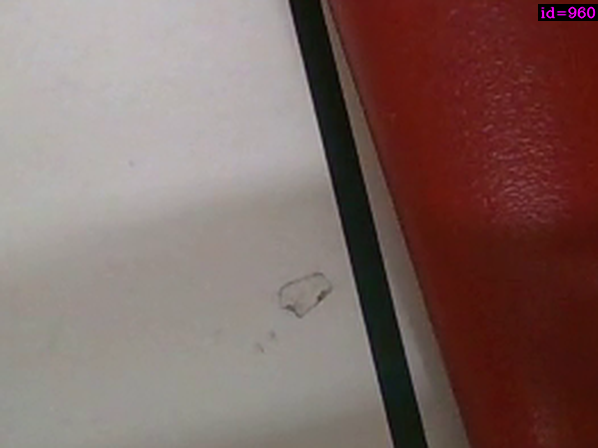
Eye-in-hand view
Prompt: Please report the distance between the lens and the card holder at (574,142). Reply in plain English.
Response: Maybe 10.1 cm.

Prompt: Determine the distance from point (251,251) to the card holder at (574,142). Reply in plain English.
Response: About 3.8 cm.

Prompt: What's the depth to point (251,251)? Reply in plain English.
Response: It's 10.5 cm away.

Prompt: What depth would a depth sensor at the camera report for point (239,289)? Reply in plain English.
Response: 10.5 cm or so.

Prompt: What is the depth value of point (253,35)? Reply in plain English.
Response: The camera is 10.7 cm from point (253,35).

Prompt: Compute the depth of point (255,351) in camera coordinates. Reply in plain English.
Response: Somewhere near 10.5 cm.

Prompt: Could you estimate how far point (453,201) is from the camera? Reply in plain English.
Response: 9.9 cm.

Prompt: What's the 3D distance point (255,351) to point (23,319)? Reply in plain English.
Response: Estimated: 2.6 cm.

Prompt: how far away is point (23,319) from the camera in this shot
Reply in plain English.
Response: That's 9.9 cm.

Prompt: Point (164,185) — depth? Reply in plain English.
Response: Roughly 10.4 cm from the viewpoint.

